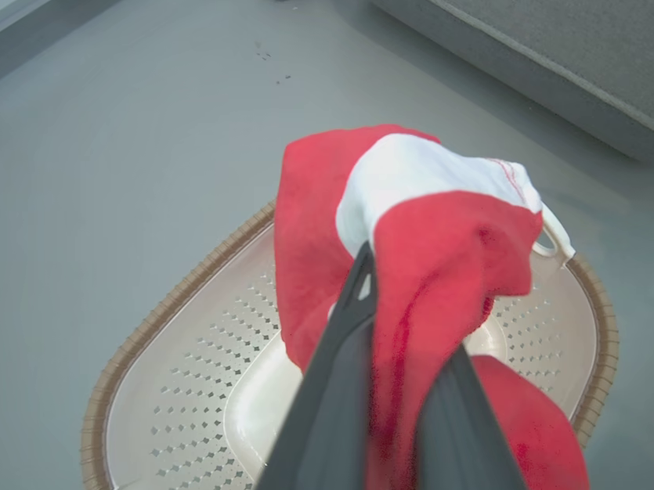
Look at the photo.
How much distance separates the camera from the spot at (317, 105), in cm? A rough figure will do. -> 50 cm
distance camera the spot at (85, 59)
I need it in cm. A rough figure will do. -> 58 cm
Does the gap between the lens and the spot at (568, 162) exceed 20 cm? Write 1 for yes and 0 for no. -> 1
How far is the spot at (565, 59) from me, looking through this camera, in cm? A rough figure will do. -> 32 cm
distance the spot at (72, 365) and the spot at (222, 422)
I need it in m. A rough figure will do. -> 0.20 m
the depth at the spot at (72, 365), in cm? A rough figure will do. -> 42 cm
